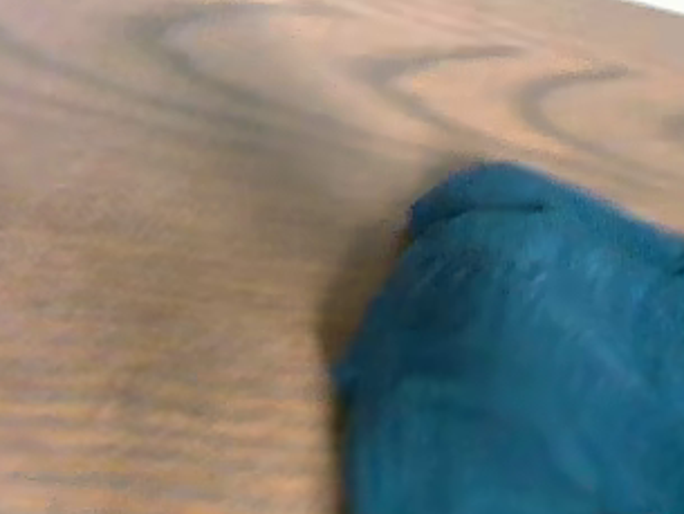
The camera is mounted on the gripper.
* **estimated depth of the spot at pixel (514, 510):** 298 mm
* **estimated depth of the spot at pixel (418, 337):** 322 mm
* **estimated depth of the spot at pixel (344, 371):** 330 mm
